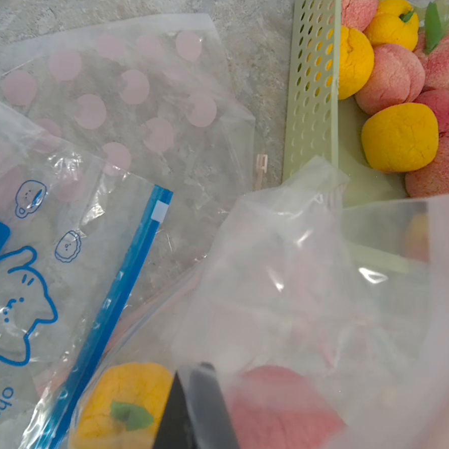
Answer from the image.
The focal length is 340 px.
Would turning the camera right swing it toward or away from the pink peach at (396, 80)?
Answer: Toward
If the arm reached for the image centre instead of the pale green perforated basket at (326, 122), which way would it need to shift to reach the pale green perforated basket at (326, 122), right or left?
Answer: Right
